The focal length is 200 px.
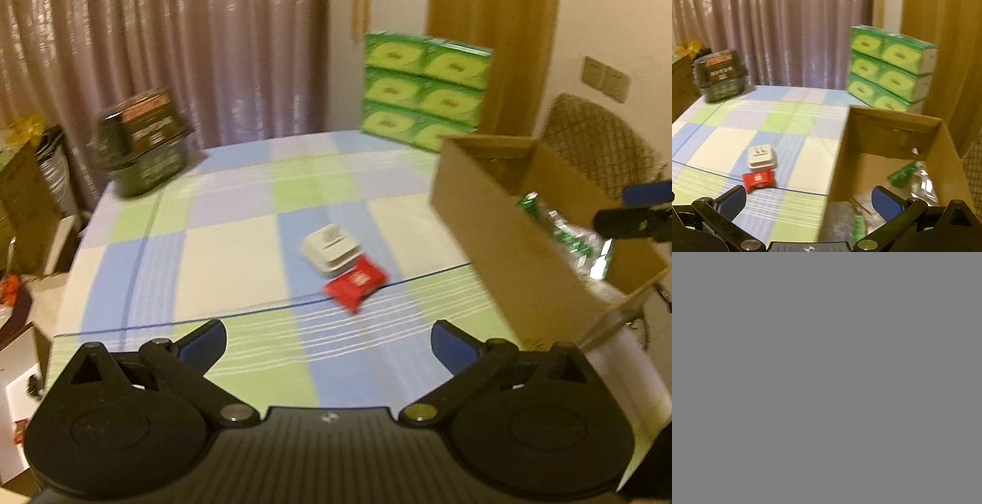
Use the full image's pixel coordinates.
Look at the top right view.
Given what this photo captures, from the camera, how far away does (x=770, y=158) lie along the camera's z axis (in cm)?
42.1

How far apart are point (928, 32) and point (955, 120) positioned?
15.81 inches

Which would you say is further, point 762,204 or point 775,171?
point 775,171

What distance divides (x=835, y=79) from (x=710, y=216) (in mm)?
1605

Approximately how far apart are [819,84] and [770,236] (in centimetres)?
145.5

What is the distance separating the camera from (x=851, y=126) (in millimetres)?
438

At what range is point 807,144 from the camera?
0.50 meters

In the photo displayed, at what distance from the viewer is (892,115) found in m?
0.40

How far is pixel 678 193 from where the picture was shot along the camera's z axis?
35.0 cm

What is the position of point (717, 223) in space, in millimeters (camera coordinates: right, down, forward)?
(-41, 37, 61)

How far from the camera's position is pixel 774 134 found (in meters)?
0.53

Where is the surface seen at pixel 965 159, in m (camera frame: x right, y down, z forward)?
(0.627, 0.136, 0.730)

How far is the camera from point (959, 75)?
2.072 ft

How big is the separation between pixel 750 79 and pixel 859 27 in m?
1.27

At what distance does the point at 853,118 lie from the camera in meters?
0.42

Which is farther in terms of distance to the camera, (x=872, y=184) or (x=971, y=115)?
(x=971, y=115)
